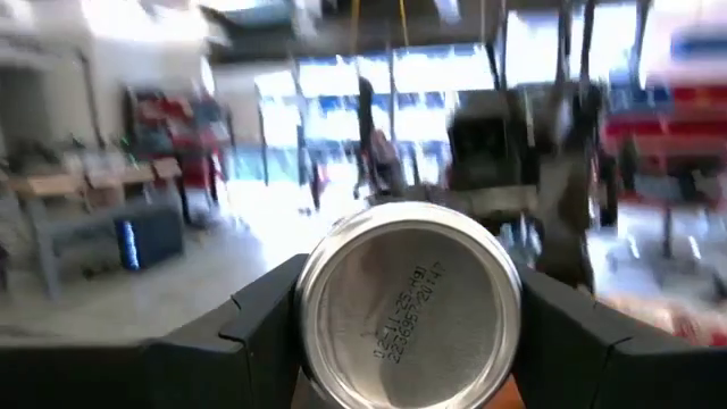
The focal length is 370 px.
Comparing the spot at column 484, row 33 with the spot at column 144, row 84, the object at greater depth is the spot at column 144, row 84.
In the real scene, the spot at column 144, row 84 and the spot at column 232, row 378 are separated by 4.92 meters, point to point.
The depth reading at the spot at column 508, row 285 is 0.08 meters.
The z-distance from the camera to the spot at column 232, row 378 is 0.05 meters.
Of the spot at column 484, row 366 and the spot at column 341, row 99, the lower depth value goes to the spot at column 484, row 366.
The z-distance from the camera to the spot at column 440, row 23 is 3.56 meters.
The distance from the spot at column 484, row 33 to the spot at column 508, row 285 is 3.88 meters.
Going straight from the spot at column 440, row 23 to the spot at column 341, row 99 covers 1.26 meters.
